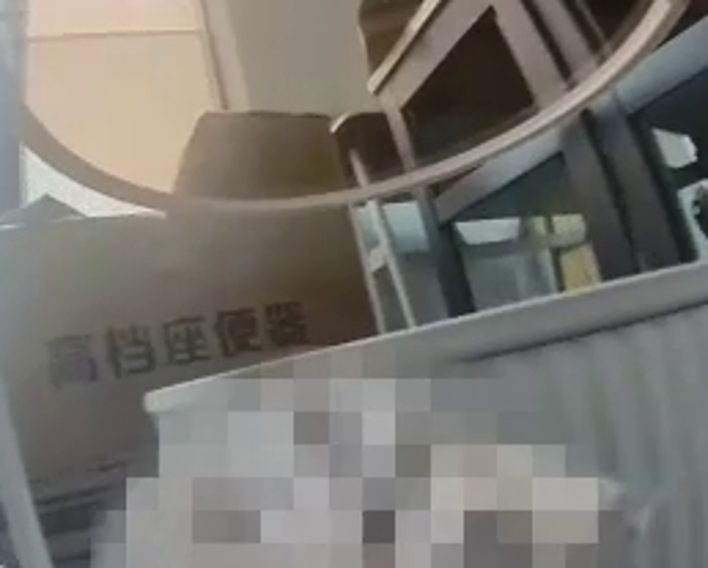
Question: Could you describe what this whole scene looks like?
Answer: A large cardboard box printed with dark Chinese characters stands on the left, behind a pale ridged panel with a light rim. A thin curved edge sweeps across the top, and dark glass-like panels in frames fill the upper right. The lower middle of the picture is covered by a patch of grey and beige mosaic squares.

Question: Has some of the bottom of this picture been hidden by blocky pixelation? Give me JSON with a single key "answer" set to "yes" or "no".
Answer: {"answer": "yes"}

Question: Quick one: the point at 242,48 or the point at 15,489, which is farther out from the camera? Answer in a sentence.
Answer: The point at 242,48 lies farther out.

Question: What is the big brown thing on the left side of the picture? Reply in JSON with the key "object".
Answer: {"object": "cardboard box"}

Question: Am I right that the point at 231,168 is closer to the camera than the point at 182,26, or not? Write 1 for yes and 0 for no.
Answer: 1

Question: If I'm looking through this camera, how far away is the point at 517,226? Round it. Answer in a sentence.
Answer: The camera is 145 cm from the point at 517,226.

